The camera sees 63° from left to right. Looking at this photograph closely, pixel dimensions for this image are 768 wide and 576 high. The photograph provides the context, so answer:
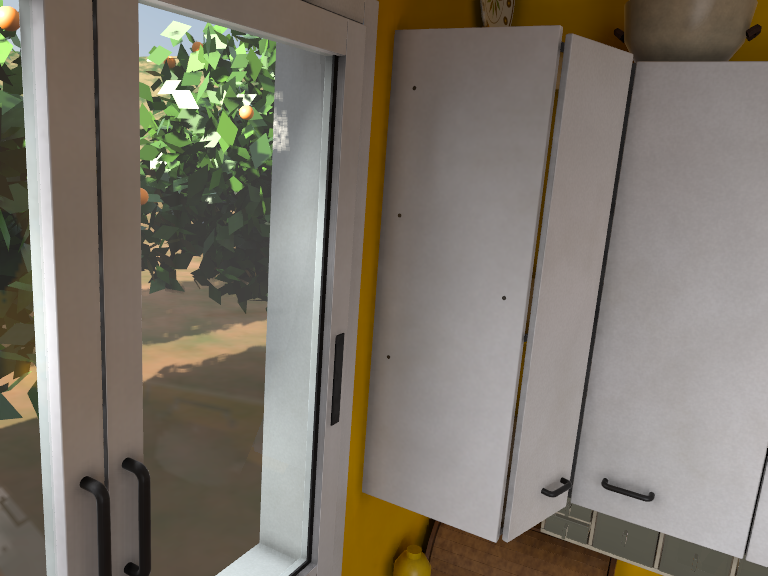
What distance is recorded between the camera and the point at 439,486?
123.1 centimetres

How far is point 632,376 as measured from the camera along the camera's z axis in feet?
4.078

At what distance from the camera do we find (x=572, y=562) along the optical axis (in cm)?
153.6

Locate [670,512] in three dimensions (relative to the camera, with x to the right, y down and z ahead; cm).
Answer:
(56.7, 44.4, 124.6)

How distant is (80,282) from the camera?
2.125 ft

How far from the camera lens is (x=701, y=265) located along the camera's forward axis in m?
1.152

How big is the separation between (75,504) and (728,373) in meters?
1.080

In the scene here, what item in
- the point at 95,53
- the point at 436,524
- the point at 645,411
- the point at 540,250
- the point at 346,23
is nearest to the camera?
the point at 95,53

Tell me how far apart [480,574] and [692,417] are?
69.6 cm

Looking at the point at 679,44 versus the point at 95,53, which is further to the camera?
the point at 679,44

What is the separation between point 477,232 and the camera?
3.648ft

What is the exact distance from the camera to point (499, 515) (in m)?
1.176

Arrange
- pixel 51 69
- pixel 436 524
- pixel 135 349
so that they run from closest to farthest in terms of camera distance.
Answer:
1. pixel 51 69
2. pixel 135 349
3. pixel 436 524

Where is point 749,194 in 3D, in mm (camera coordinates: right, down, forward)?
(637, -163, 1098)

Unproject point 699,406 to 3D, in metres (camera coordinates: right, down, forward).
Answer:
(0.596, 0.224, 1.190)

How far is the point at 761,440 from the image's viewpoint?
3.762 ft

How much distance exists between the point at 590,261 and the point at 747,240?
26.5 cm

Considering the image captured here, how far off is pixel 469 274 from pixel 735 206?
482 millimetres

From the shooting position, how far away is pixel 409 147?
45.38 inches

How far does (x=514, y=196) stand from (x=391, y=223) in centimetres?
24.5

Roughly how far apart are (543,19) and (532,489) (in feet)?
3.630

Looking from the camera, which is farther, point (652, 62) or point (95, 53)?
point (652, 62)

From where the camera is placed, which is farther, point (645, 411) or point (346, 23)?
point (645, 411)
